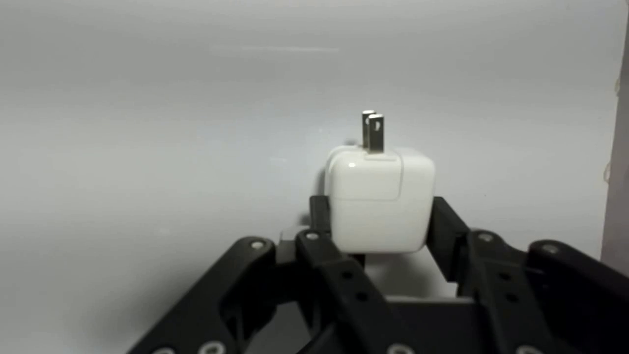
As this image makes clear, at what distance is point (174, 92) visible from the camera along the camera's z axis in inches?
7.03

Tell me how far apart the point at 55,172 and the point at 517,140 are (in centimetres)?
25.3

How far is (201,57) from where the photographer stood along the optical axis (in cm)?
17.6

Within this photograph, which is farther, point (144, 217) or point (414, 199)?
point (144, 217)

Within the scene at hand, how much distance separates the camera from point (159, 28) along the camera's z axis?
170 mm

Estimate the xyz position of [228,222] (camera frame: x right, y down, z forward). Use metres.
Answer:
(-0.049, 0.024, 0.200)

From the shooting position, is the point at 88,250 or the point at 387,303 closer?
the point at 387,303

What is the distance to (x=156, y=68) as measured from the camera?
174mm

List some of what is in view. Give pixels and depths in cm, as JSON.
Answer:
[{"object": "plug", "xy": [378, 206], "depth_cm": 15.4}, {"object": "prongs", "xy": [376, 135], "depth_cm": 15.2}]

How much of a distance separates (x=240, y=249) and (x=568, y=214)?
22.3 cm

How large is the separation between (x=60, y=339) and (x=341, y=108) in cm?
20.2

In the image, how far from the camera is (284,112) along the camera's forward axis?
19.0 cm

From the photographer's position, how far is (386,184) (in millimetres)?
151

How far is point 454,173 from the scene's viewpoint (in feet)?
0.704

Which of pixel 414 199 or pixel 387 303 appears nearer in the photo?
pixel 387 303

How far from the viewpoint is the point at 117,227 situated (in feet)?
0.627

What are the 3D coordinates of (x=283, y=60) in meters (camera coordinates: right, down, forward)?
(-0.016, -0.060, 0.183)

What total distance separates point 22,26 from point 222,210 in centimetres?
12.3
